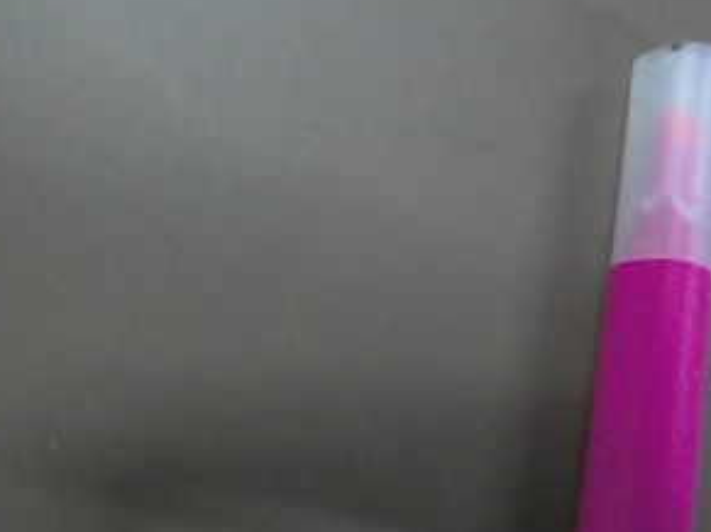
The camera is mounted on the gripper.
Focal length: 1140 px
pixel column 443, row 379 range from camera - 17.1 cm
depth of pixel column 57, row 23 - 17.8 cm
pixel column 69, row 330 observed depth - 16.6 cm
